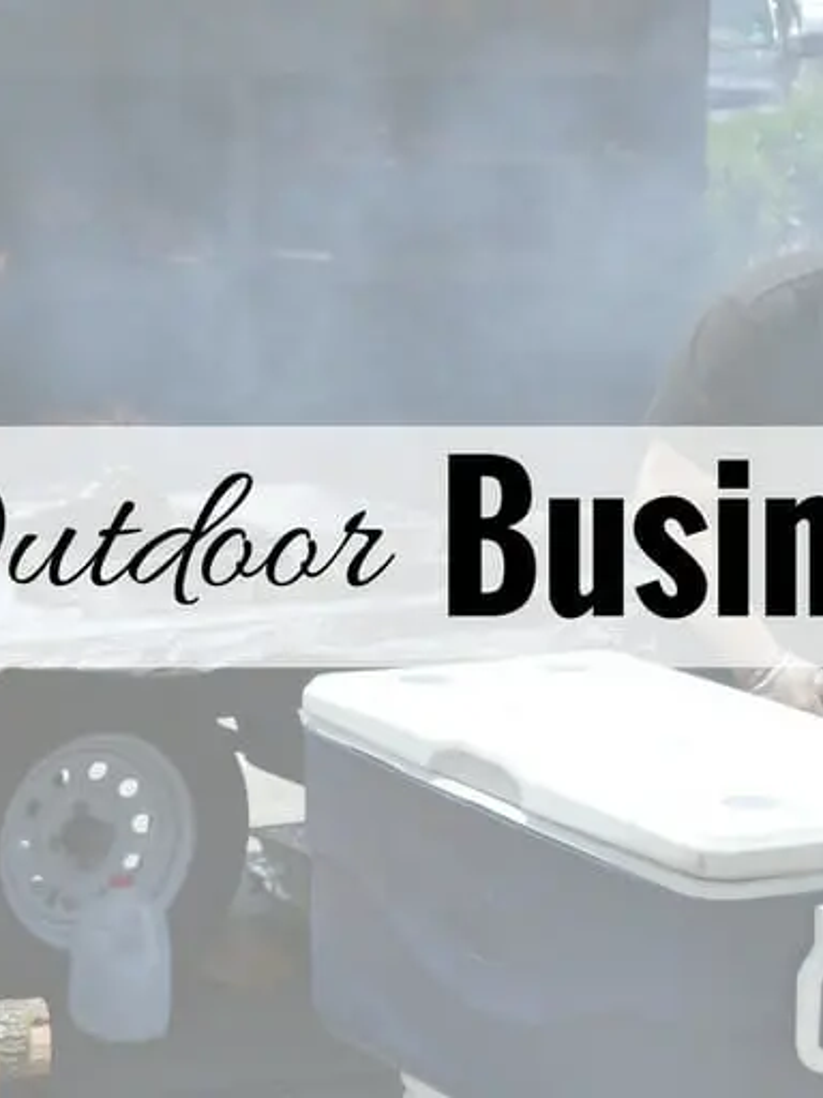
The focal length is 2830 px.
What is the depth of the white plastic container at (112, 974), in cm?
512.1
